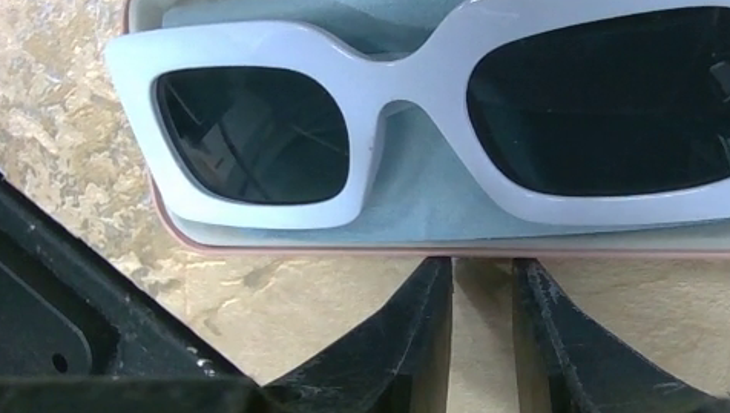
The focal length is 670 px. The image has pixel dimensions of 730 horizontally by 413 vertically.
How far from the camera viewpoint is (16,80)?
8.50 inches

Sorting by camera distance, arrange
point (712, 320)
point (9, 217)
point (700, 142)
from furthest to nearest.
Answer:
point (9, 217) → point (712, 320) → point (700, 142)

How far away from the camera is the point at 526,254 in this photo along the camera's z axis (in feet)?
0.471

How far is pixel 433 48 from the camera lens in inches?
4.52

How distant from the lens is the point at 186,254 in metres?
0.198

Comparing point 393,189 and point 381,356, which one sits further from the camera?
point 393,189

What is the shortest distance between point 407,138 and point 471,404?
0.229 ft

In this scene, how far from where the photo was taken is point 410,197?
0.146 metres

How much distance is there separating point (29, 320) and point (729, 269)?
0.197 meters

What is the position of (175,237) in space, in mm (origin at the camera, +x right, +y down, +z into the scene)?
(-51, 8, 198)

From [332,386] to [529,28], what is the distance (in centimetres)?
6.5

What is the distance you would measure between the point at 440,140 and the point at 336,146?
21 mm

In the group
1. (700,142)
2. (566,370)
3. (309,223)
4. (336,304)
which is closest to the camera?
(566,370)

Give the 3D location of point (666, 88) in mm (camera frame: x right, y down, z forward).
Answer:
(49, -19, 102)

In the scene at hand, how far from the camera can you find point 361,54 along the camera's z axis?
0.411 feet

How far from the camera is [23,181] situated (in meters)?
0.225

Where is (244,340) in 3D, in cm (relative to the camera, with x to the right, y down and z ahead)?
(-3.3, 3.7, 19.6)

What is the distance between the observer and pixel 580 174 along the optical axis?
11.2 cm

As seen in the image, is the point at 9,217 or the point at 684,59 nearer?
the point at 684,59

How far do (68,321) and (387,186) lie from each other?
117 millimetres

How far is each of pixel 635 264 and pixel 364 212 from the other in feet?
0.200

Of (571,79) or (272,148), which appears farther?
(272,148)

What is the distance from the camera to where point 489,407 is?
162mm
